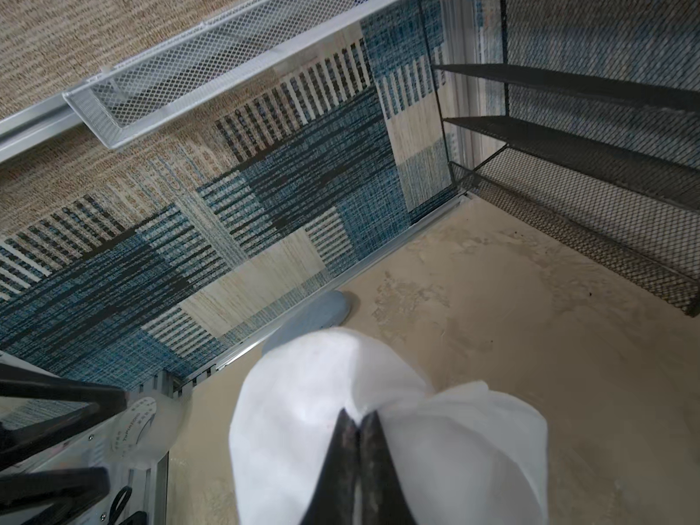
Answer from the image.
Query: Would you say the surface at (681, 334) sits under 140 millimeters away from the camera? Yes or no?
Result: No.
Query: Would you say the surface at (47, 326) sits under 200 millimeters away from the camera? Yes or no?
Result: No.
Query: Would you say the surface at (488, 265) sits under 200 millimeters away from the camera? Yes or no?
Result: No.
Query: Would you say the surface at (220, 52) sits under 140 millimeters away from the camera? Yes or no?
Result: No.
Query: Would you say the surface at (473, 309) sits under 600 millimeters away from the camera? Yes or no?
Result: Yes.
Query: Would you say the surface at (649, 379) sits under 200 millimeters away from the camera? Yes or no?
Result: No.
